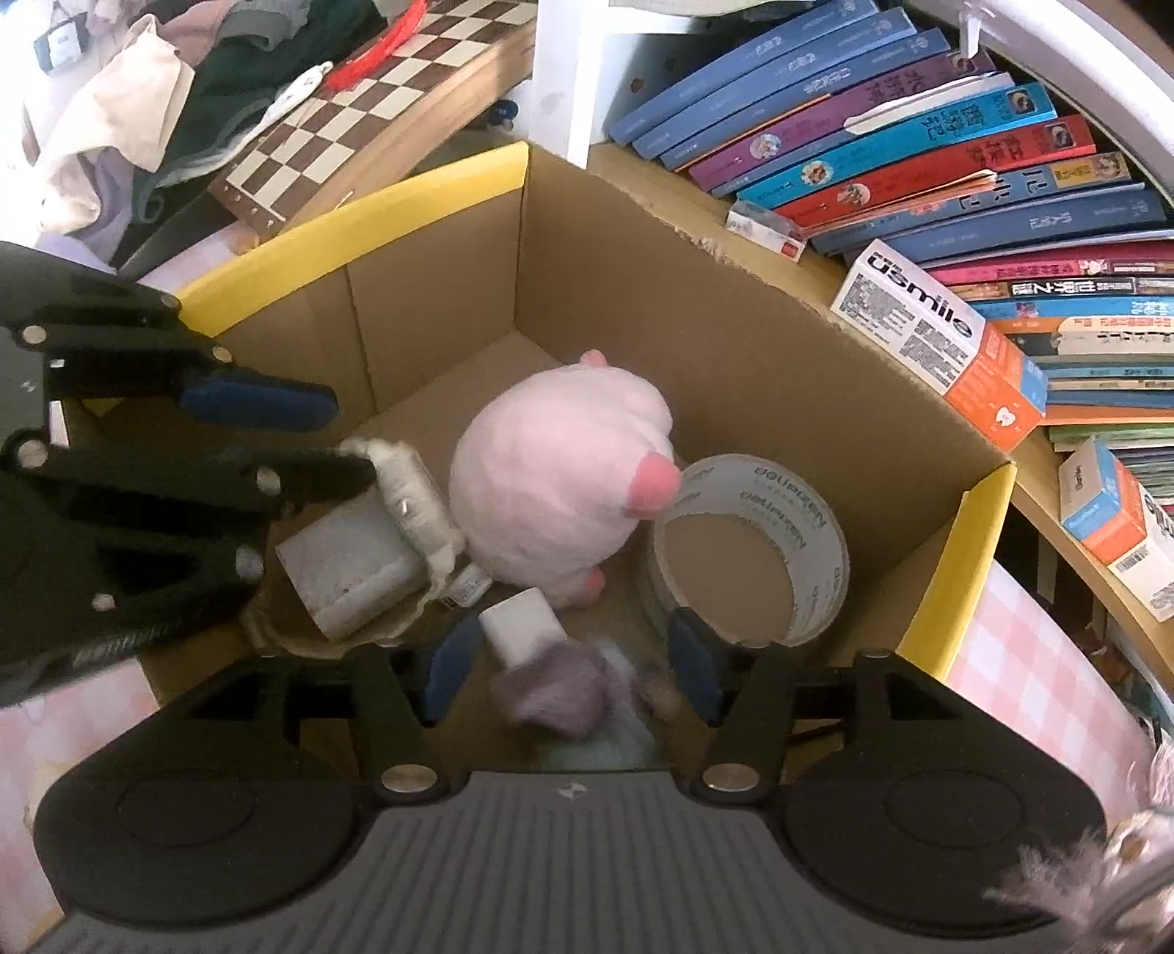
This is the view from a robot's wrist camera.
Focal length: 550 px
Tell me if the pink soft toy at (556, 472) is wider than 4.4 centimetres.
yes
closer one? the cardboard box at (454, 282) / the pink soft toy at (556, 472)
the pink soft toy
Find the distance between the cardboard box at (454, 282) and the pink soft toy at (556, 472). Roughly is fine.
5 inches
